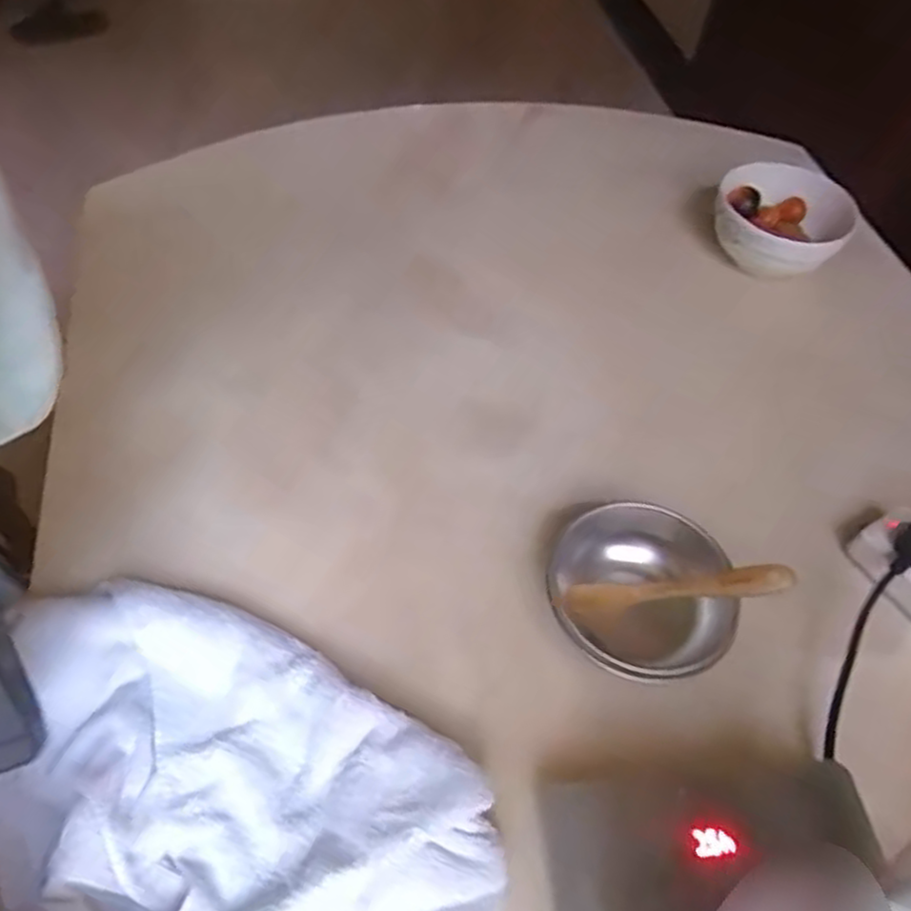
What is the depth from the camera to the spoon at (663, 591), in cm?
47.5
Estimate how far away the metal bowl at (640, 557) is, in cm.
47.6
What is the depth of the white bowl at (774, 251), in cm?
70.9
